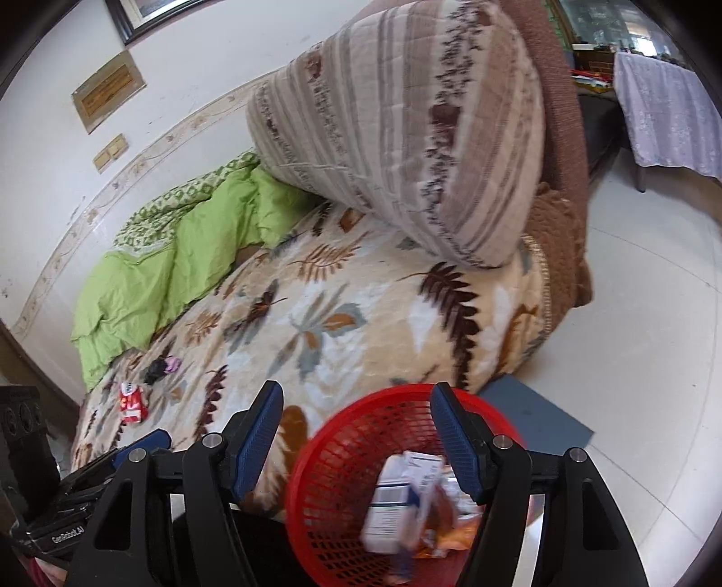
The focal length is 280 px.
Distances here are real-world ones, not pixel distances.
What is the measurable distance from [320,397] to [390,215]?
27.4 cm

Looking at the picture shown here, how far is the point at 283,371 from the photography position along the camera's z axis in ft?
1.155

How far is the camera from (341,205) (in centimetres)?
74.2

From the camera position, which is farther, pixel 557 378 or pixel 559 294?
pixel 557 378

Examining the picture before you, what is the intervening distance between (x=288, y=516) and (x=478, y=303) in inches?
12.03

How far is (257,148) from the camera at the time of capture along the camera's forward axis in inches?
26.50

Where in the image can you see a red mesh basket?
(330, 488)

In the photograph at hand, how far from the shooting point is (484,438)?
0.077 m

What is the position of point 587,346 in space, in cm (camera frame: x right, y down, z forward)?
(61.1, 9.2, 53.8)

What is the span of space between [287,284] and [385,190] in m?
0.287

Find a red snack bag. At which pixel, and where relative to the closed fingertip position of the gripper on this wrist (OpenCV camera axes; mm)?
(132,402), offset (-476, 156, 292)

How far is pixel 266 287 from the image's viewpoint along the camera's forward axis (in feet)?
1.909

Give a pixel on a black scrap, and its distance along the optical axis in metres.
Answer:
(155,370), 0.492 metres

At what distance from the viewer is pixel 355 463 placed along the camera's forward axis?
0.272 meters

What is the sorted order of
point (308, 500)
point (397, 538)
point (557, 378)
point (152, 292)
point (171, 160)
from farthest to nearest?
point (171, 160), point (152, 292), point (557, 378), point (308, 500), point (397, 538)

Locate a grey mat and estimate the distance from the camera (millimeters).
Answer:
(542, 416), 313 millimeters

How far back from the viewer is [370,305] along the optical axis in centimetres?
37.0

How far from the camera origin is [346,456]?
0.264 meters

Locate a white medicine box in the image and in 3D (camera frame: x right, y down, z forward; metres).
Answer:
[397,501], at (0.041, 0.186, 0.223)

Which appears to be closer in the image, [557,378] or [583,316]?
[557,378]

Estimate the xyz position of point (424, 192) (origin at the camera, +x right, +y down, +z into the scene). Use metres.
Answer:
(0.069, -0.120, 0.254)

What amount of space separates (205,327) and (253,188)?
1.547 feet
